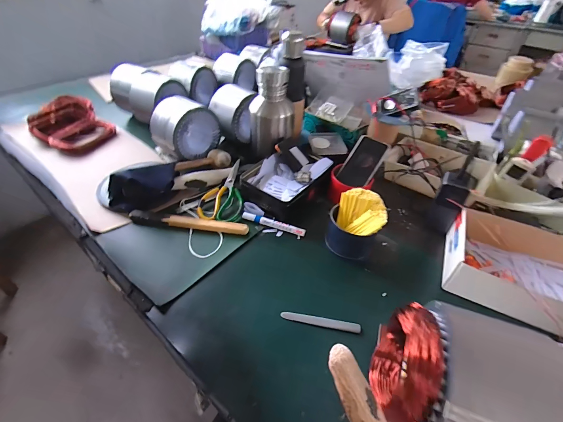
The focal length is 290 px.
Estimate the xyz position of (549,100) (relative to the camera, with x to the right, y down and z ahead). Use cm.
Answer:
(90.3, -37.2, 97.2)

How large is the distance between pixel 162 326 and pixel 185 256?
0.478 feet

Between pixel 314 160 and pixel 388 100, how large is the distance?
0.261 meters

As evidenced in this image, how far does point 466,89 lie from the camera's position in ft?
3.745

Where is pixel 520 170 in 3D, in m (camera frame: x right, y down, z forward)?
(0.544, -0.092, 0.657)

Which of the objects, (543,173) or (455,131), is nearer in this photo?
(543,173)

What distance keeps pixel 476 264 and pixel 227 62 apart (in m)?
1.040

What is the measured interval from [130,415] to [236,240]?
961 mm

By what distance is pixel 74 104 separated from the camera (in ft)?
3.117

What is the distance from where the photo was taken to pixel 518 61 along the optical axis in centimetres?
125.5

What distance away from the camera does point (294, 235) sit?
628mm

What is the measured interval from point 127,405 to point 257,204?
1003mm

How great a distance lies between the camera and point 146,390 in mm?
1109

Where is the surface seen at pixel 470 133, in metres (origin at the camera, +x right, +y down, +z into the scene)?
(0.674, -0.277, 1.031)

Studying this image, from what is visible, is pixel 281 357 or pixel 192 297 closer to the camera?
pixel 281 357

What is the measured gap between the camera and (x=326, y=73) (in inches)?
36.34

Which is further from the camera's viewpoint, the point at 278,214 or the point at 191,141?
the point at 191,141

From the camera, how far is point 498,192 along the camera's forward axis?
71.5 cm

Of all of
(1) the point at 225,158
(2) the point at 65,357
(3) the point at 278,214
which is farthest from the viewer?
(2) the point at 65,357

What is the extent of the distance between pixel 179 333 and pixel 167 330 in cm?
2.0

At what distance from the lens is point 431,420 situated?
0.252 meters

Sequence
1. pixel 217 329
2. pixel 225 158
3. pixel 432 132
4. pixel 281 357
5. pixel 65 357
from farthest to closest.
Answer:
1. pixel 65 357
2. pixel 432 132
3. pixel 225 158
4. pixel 217 329
5. pixel 281 357

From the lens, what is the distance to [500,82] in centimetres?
128.6
